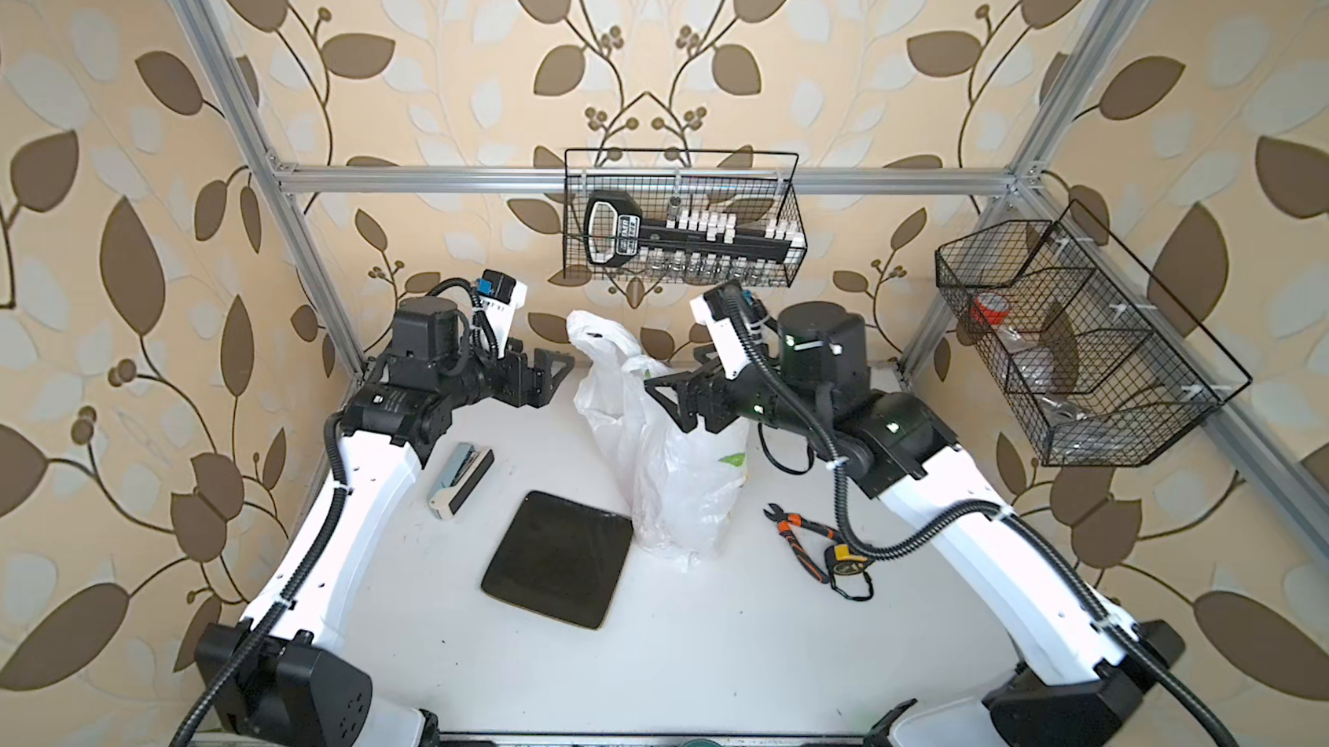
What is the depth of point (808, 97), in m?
0.856
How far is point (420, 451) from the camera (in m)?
0.535
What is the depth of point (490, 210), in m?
0.998
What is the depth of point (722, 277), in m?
0.908
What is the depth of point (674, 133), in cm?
89.7
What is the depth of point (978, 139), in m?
0.897
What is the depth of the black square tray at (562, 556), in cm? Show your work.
Edge pixels: (503, 536), (621, 576)
Physical size ≈ 20.6 cm
Size in pixels = √((621 - 503)² + (576 - 536)²) = 125 px
Focal length ≈ 580 px
Distance = focal length × physical size / size in pixels = 580 × 20.6 / 125 = 95.6 cm
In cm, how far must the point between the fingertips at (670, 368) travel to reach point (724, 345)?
8.3
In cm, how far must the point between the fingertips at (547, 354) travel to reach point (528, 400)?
9.4
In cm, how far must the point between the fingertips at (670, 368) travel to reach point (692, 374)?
10.1
